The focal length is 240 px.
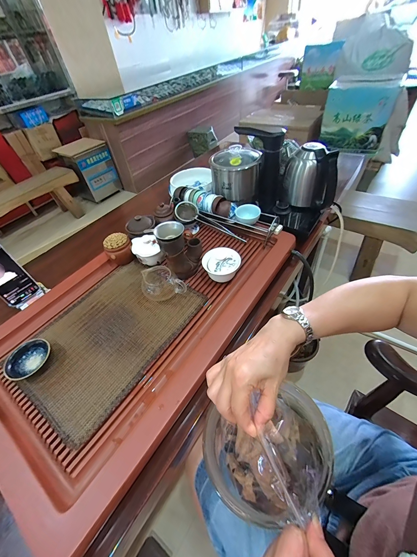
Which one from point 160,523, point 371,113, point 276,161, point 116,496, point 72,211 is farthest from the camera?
point 72,211

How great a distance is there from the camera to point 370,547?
0.888 ft

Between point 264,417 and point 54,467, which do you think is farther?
point 54,467

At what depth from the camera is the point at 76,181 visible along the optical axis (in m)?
2.321

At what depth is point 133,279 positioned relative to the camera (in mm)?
627

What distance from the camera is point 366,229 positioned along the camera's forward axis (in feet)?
4.435

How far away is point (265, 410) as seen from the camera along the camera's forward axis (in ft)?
0.943

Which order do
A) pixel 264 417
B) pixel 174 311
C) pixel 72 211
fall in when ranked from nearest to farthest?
pixel 264 417, pixel 174 311, pixel 72 211

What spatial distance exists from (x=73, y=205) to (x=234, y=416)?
2.661 meters

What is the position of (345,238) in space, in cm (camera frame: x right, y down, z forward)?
(107.1, -31.4, 184.0)

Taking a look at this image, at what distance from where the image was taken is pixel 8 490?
355 millimetres

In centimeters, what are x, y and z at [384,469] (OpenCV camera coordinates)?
(30.5, 33.2, 41.0)

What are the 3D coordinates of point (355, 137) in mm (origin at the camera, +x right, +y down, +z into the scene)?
(1074, -1023, 1719)

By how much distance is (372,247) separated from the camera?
140.8 centimetres

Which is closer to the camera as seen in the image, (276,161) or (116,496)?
(116,496)

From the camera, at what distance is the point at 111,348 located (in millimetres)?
508

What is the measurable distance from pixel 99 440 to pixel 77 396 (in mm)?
93

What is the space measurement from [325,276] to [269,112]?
4.846ft

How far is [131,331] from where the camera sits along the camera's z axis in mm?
531

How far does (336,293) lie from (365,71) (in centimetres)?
225.5

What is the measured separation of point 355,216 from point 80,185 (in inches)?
96.91

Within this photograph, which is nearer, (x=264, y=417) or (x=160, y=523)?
(x=264, y=417)

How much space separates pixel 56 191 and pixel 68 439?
8.129ft
